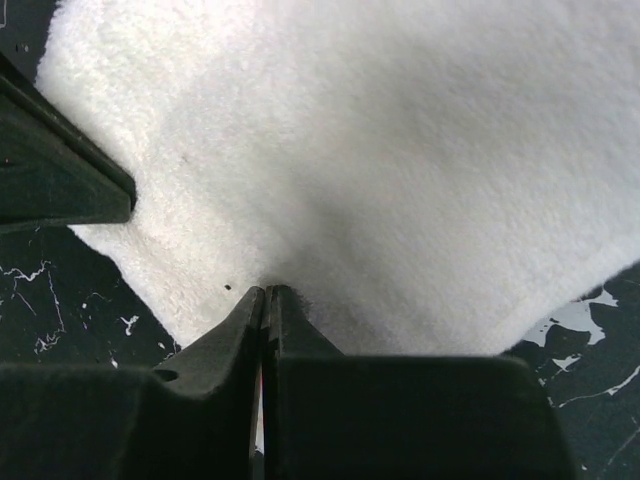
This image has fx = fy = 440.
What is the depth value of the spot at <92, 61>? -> Close to 145 mm.
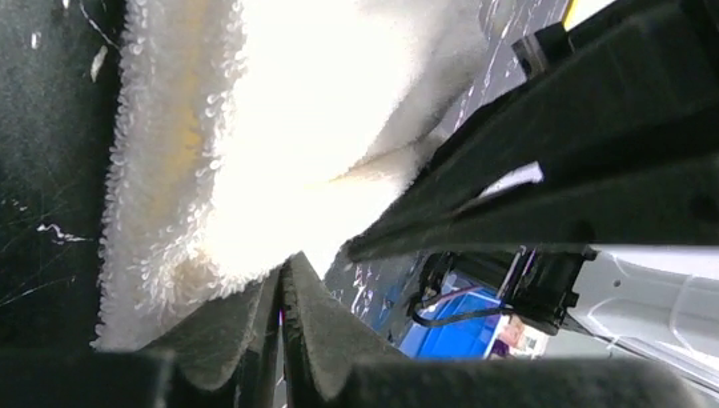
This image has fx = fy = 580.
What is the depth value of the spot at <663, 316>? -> Close to 485 mm.
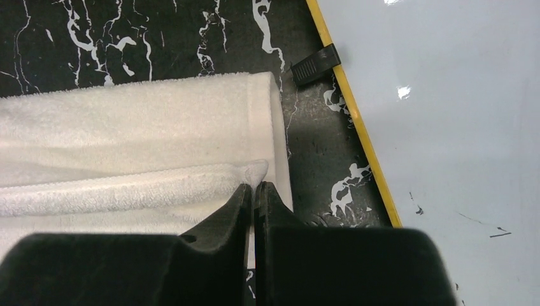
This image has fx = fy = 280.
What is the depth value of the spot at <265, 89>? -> Close to 203 mm.
